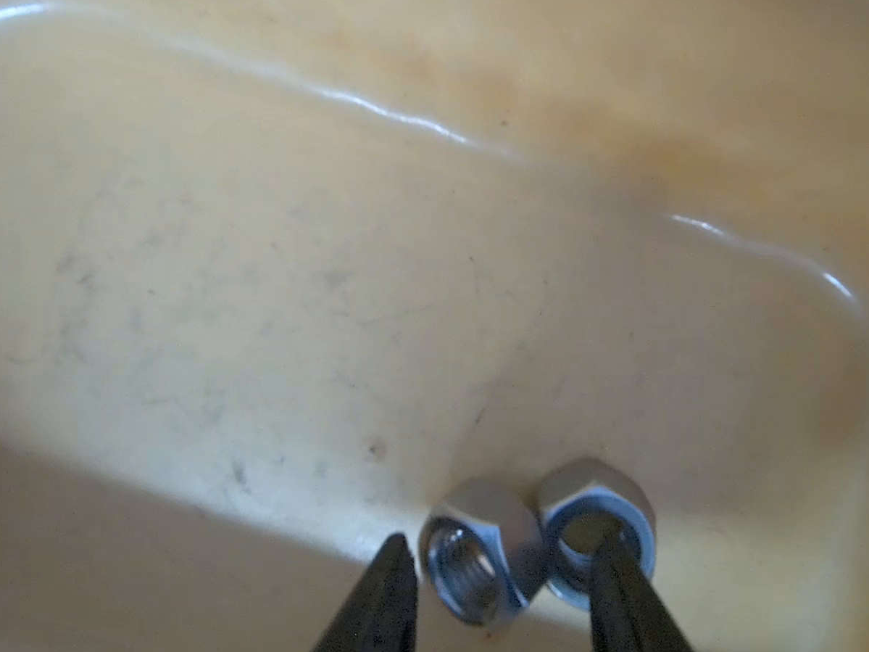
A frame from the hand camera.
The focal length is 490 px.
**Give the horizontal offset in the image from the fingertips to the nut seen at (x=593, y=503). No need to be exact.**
2 centimeters right

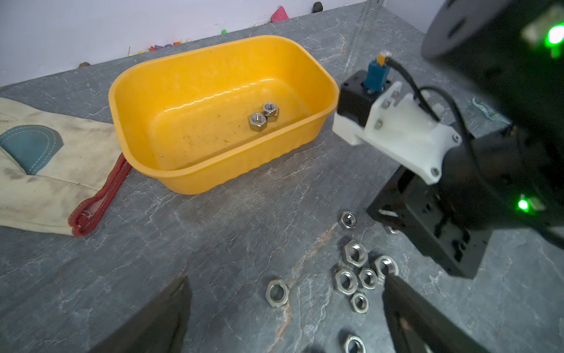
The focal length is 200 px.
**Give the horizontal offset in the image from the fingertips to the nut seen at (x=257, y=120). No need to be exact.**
4 centimeters left

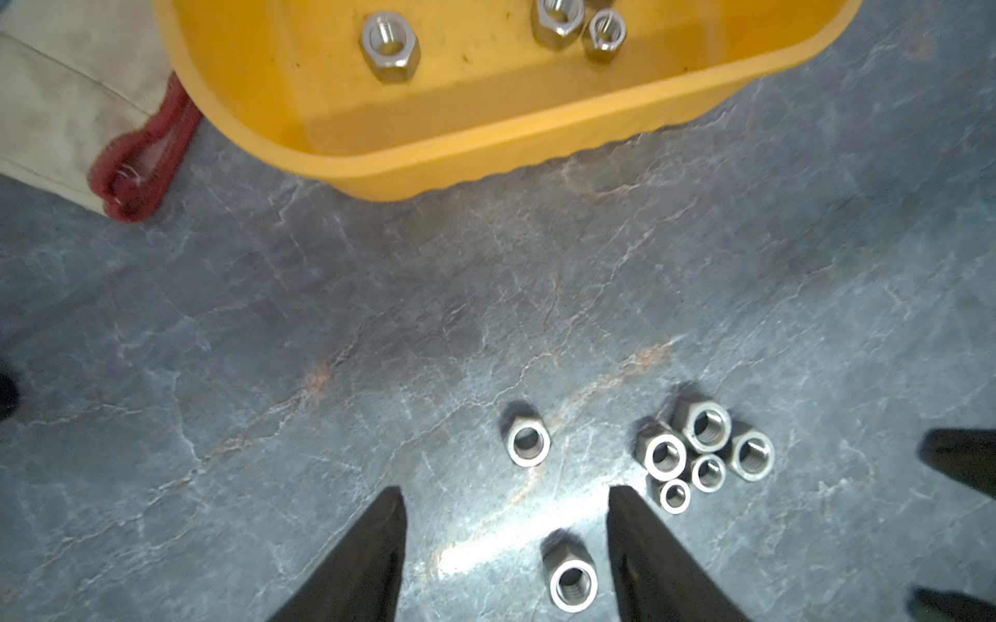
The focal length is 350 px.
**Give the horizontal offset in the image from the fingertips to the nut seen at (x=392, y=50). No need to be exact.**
5 centimeters left

